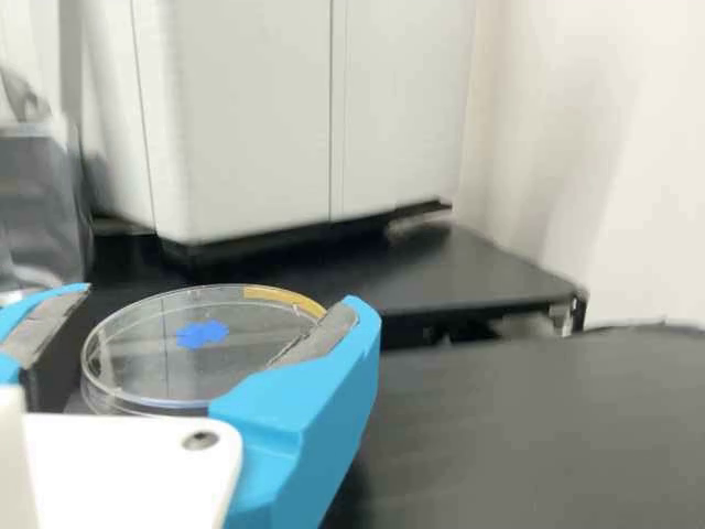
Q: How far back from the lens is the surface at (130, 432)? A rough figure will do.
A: 7 centimetres
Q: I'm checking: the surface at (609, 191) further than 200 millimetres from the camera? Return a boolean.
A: True
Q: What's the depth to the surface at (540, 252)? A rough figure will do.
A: 45 centimetres
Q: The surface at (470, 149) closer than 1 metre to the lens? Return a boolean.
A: True
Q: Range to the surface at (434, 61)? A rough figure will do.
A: 43 centimetres
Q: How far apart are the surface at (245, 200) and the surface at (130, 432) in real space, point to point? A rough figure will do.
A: 28 centimetres
